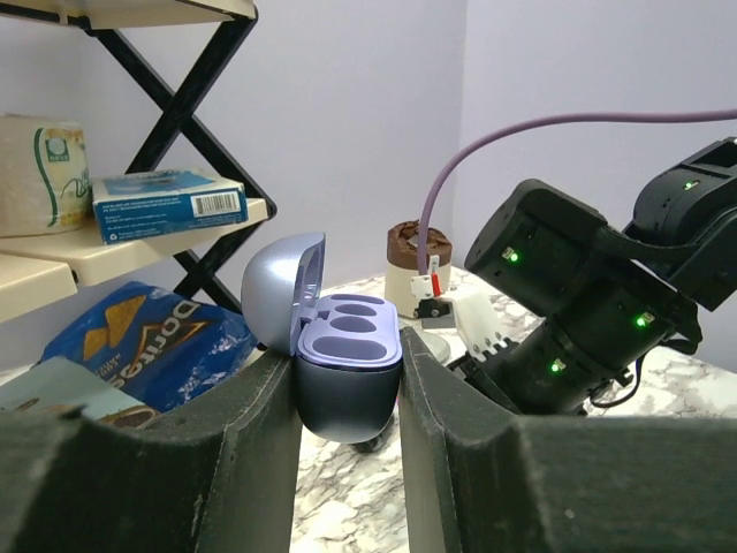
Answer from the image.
The distance from the camera to the surface at (177, 394) comes out to 458 millimetres.
The z-distance from the camera to the surface at (266, 267) is 110 millimetres.
The nearer to the camera, of the surface at (401, 311) and the surface at (410, 423), is the surface at (410, 423).
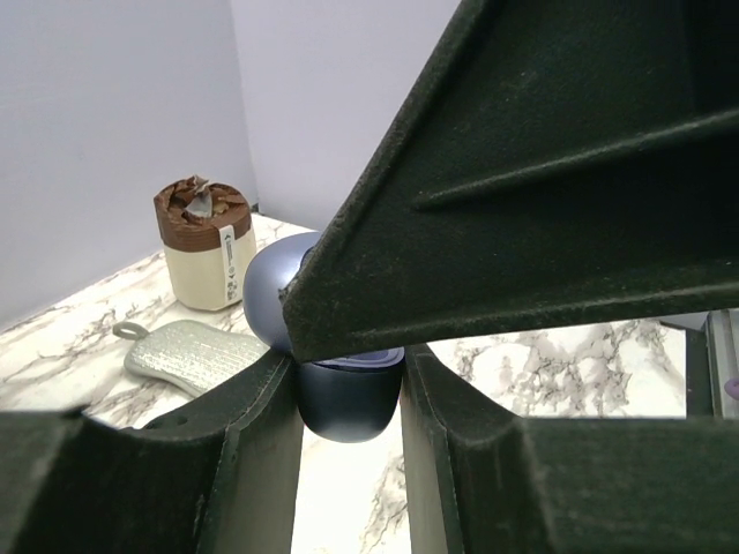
The distance from the camera to the surface at (509, 106) comes out to 69 millimetres.
The z-distance from the camera to the surface at (696, 99) is 63 millimetres.
The nearer to the camera, of the surface at (591, 98) and the surface at (141, 367), is the surface at (591, 98).
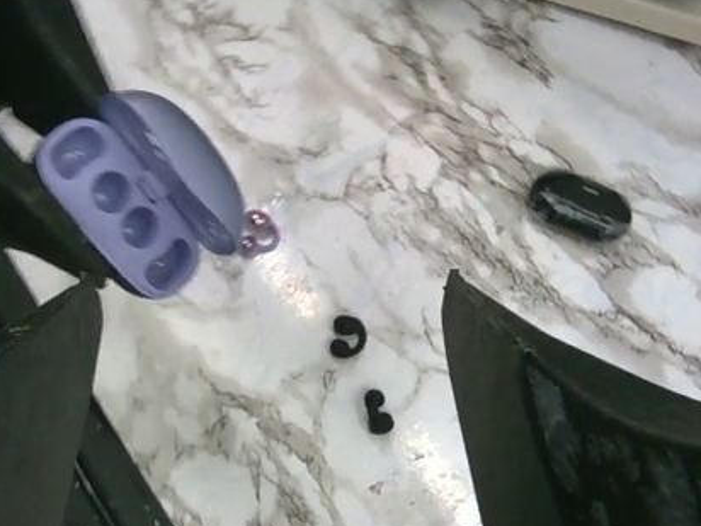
The distance from the camera to the surface at (410, 164) comes out to 462 millimetres.
The z-distance from the camera to the surface at (67, 4) is 191 millimetres.
The nearer to the camera, of the surface at (62, 484) and the surface at (213, 470), is the surface at (62, 484).
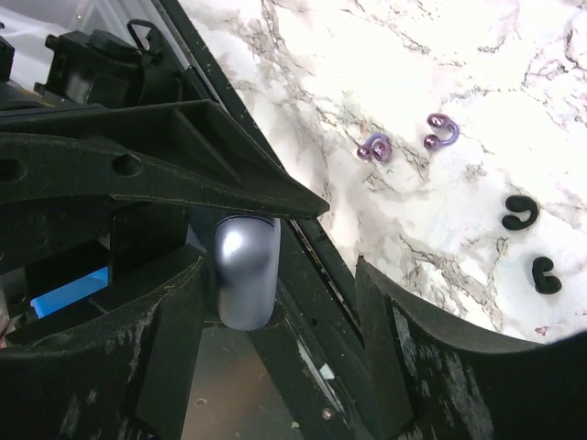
The distance from the camera to the surface at (313, 408) comes out to 378 millimetres.
The z-distance from the camera to the surface at (543, 93) is 259 millimetres.
The nearer to the camera, of the surface at (331, 229) and the surface at (563, 164), is the surface at (563, 164).
